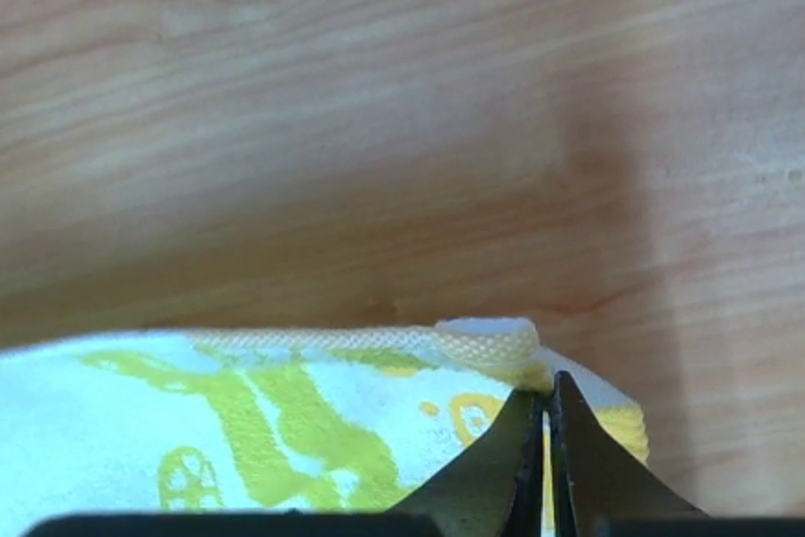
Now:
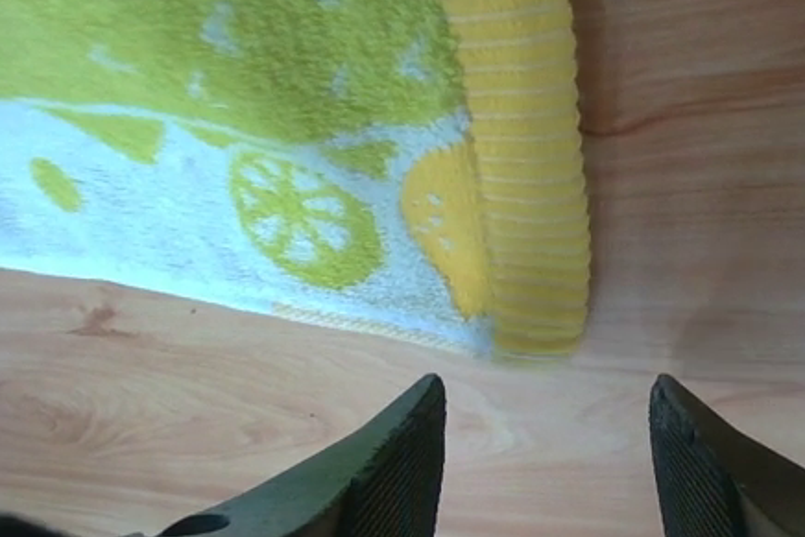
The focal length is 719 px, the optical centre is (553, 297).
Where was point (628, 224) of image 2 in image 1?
[599, 363]
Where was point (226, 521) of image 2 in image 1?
on the gripper
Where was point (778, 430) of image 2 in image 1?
[715, 491]
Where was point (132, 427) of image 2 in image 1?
out of view
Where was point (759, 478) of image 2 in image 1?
on the gripper
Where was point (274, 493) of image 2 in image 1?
on the gripper
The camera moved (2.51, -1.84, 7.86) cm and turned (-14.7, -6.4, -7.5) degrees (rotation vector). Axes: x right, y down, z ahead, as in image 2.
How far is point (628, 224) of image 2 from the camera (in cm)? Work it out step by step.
In image 1: (599, 363)
Lens distortion: small
With the camera's turn undone = (599, 363) rotated by (14.7, 6.4, 7.5) degrees = (685, 188)
Disparity in x = 685 - 628 = 57 px
Pixels from centre = 685 - 553 = 132 px
Depth = (focal length * move right - pixels from centre * move ahead) / disparity = (719 * 2.51 - 132 * 7.86) / 57 = (1804.69 - 1037.52) / 57 = 767.17 / 57 = 13.5 cm
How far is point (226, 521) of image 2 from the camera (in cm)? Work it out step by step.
In image 1: it moves with the camera, so can't triangulate
Estimated depth ≈ 7.6 cm
